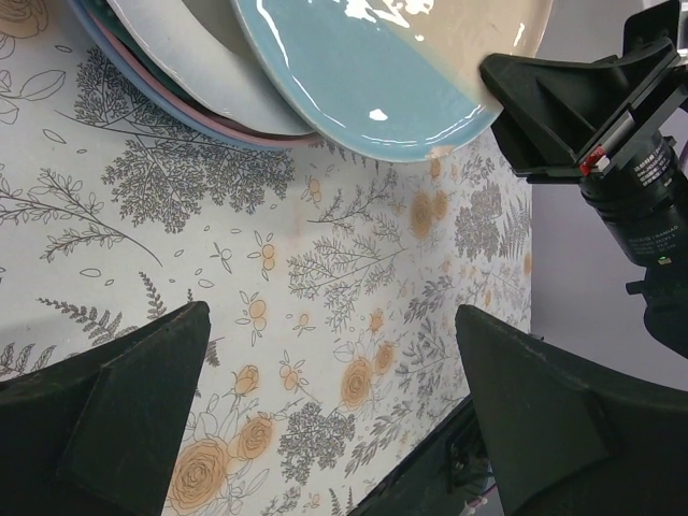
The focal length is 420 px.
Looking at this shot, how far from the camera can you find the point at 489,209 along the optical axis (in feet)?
1.805

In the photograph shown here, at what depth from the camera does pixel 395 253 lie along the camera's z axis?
0.380 meters

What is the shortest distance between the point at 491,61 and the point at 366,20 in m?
0.090

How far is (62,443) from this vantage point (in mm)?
72

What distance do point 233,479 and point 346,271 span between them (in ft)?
0.530

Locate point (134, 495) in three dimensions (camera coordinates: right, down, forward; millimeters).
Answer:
(-47, 54, 97)

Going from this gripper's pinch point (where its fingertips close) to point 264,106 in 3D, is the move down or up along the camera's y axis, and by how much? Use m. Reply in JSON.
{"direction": "up", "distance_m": 0.086}

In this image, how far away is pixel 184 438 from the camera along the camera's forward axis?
0.228 meters

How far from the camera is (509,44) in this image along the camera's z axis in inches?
10.14

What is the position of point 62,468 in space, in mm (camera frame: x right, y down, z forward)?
(-47, 36, 72)

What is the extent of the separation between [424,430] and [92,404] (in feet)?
1.369

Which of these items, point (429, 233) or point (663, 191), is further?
point (429, 233)

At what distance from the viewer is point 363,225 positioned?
1.123 ft

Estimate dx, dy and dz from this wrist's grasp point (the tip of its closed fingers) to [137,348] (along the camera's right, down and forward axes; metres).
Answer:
(-0.046, 0.003, -0.050)

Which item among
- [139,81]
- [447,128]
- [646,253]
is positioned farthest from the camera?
[646,253]

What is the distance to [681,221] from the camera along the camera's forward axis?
284 mm

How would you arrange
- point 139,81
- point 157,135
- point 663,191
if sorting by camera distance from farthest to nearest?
point 663,191, point 157,135, point 139,81

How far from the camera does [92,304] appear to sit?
189mm

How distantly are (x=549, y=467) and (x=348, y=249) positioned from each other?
25.3 cm

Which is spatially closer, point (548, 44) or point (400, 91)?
point (400, 91)

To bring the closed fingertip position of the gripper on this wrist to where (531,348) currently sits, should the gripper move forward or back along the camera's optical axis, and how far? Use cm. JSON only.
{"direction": "back", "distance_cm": 5.2}

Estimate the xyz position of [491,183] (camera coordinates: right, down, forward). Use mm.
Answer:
(205, -103, 552)

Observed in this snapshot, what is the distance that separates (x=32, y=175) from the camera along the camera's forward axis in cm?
16.9

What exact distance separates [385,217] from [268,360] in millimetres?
163

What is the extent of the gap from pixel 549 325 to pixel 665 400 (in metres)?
0.779

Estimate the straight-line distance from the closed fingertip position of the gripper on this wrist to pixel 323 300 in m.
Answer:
0.160

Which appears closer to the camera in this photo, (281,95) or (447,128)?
(281,95)
